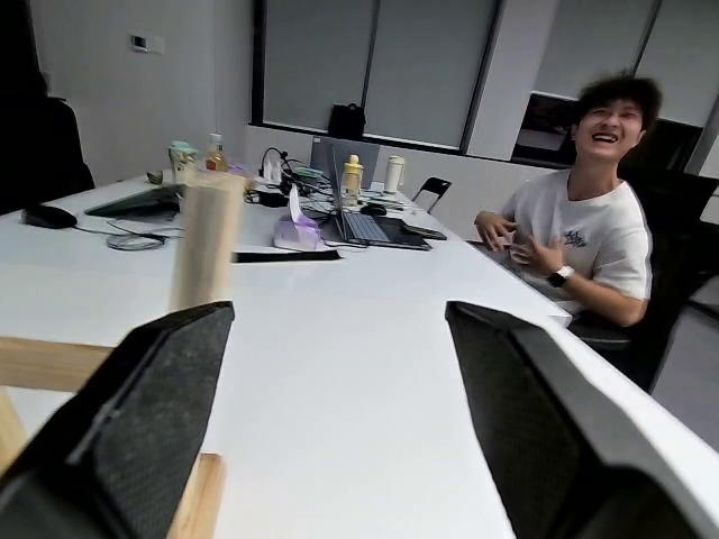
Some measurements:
Q1. What's the camera depth reading for pixel (x=639, y=139)? Roughly is fine. Don't use digits.
A1. Eighty-four centimetres.

Q2. What's the difference between how far pixel (x=132, y=224) is and how far pixel (x=540, y=386) is from the camera? Roughly is fine. Don't use digits.
A2. Sixty-eight centimetres.

Q3. Of pixel (x=595, y=294) and pixel (x=165, y=519), which one is farther from the camera?
A3. Pixel (x=595, y=294).

Q4. Estimate the camera's range to pixel (x=699, y=445). Roughly is fine. Don't use digits.
A4. Thirty-five centimetres.

Q5. What's the camera's distance to pixel (x=589, y=217)? Roughly is fine. Don't use digits.
A5. Eighty-nine centimetres.

Q6. Kindly provide the distance between pixel (x=595, y=294) and pixel (x=639, y=139). Roughly is fine. Don't use digits.
A6. Forty centimetres.

Q7. how far is it pixel (x=540, y=386) to pixel (x=699, y=445)
Roughly is fine. Don't use digits.
A7. Forty-six centimetres.

